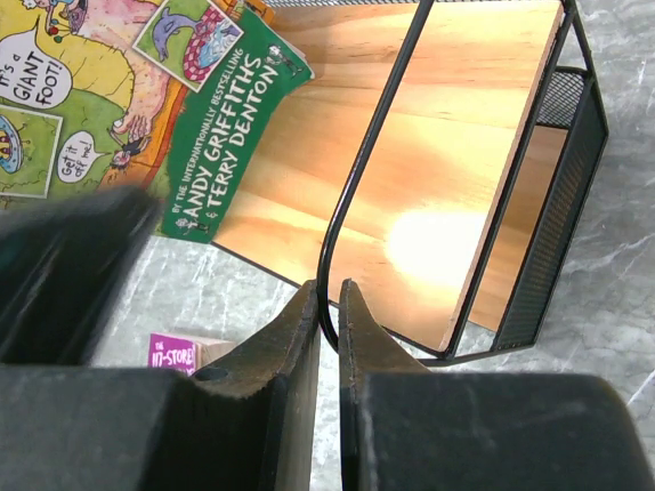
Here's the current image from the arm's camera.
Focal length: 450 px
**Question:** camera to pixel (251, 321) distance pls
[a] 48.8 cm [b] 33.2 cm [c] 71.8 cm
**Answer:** a

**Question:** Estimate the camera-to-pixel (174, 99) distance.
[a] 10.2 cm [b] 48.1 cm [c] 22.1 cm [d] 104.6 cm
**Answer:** c

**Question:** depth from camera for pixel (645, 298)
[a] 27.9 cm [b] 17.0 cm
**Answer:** a

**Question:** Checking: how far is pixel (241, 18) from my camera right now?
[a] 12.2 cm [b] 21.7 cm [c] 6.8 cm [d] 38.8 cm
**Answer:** b

